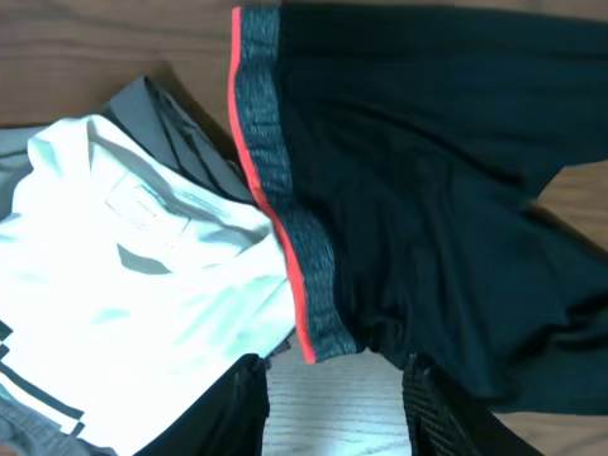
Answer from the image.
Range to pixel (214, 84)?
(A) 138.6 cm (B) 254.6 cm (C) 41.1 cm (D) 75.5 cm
C
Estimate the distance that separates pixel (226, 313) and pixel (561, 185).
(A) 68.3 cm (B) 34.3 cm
B
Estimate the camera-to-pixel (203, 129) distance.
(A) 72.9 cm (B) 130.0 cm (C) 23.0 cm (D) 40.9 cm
D
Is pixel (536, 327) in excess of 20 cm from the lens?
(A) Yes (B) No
A
